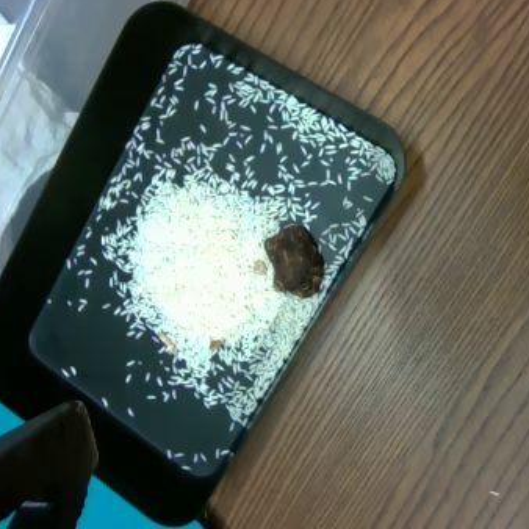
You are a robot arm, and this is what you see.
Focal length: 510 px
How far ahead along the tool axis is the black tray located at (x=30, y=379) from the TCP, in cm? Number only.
20
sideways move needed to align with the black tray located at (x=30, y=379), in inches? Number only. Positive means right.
-8
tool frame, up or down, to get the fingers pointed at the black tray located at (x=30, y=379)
down
